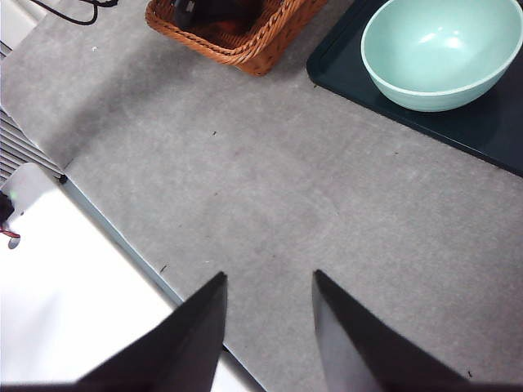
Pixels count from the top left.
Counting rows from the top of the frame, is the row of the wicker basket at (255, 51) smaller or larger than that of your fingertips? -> smaller
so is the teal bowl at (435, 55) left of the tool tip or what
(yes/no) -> no
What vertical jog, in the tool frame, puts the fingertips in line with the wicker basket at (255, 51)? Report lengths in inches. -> up by 2.9 inches
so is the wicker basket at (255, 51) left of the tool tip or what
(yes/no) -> yes
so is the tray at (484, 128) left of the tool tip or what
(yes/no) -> no
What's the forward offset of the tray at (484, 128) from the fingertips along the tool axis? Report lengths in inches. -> 8.1 inches
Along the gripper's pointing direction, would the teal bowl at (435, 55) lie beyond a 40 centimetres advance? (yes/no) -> no
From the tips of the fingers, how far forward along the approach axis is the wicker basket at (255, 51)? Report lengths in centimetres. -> 28.2 centimetres
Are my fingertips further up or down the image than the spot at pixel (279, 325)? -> up
